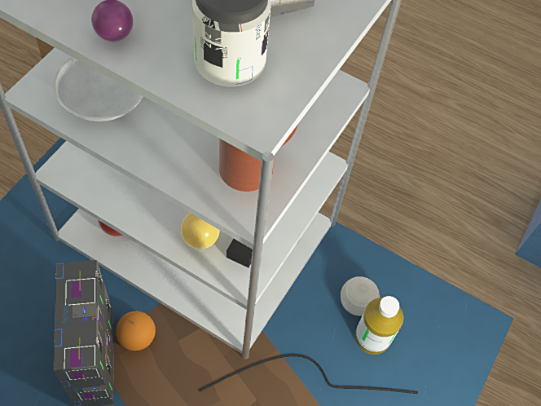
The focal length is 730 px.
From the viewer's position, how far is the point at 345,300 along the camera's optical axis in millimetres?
1231

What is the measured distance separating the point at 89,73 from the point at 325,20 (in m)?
0.353

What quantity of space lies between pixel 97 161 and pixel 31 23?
39.5 centimetres

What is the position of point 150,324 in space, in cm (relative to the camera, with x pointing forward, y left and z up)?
(118.4, 19.5, -19.6)

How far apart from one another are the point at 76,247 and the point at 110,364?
0.239m

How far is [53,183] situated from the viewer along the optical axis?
1.122 meters

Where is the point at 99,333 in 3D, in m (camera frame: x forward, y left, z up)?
(1.043, 0.244, -0.187)

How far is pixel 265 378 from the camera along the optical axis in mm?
1201

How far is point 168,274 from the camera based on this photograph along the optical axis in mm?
1268

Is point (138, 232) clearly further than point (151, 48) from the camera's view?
Yes

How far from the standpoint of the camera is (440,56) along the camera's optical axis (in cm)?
278.0

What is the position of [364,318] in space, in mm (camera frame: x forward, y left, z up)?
(1168, -151, -185)

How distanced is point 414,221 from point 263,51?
175.6 cm

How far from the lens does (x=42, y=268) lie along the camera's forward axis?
4.178 feet

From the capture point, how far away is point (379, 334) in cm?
115.6

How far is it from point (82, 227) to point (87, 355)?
0.356 metres

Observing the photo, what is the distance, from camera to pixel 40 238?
51.28 inches

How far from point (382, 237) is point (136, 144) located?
5.033ft

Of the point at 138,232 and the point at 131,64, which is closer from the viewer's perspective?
the point at 131,64

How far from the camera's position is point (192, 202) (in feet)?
2.949
